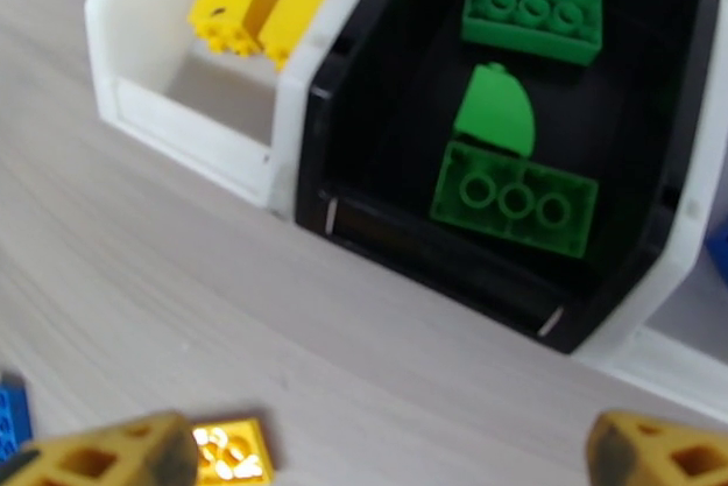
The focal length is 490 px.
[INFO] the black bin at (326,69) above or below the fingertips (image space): above
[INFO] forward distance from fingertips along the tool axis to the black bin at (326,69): 93 mm
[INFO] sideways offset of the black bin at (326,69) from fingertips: 25 mm to the left
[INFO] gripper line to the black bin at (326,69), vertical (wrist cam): 54 mm up
